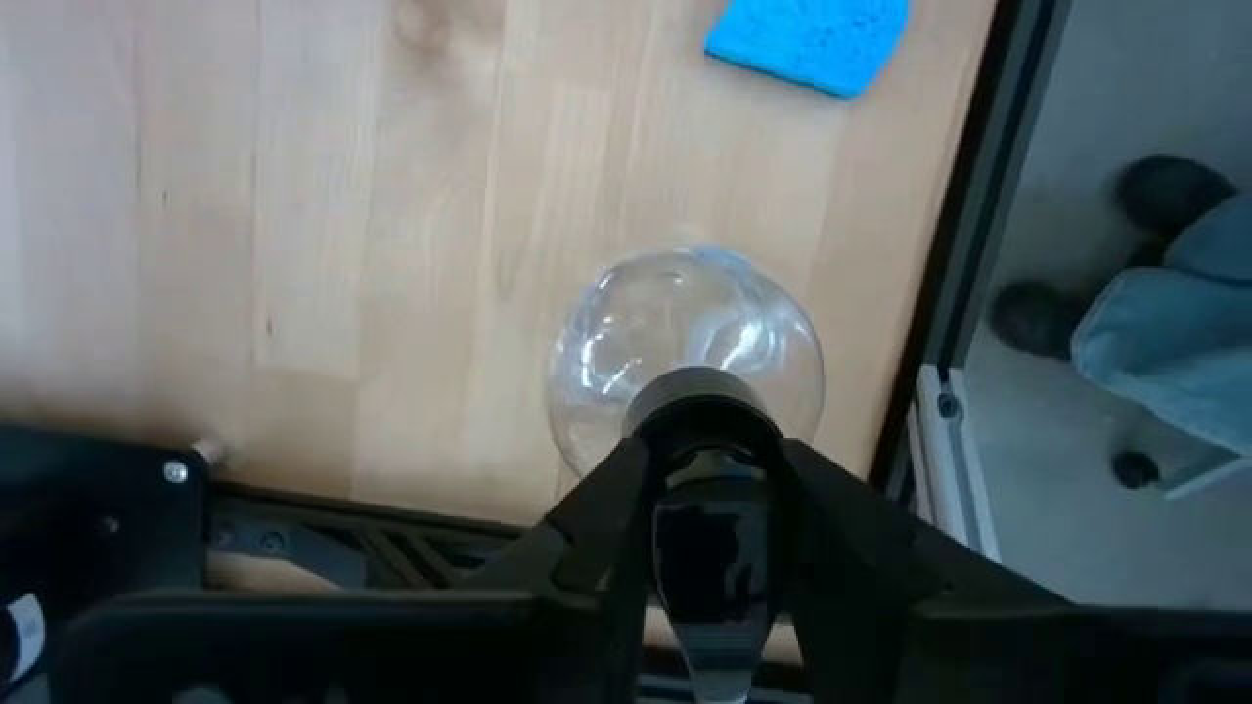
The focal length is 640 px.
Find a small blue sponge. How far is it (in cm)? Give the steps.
Position in the image: (818, 42)
Edge pixels: (705, 48), (893, 48)
Size in the image = 893 − 705 = 188 px
Physical size ≈ 7.2 cm
Depth = focal length × physical size / size in the image = 640 × 7.2 / 188 = 24.5 cm
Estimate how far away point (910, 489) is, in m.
0.290
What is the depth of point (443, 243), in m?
0.264
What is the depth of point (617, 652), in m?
0.069
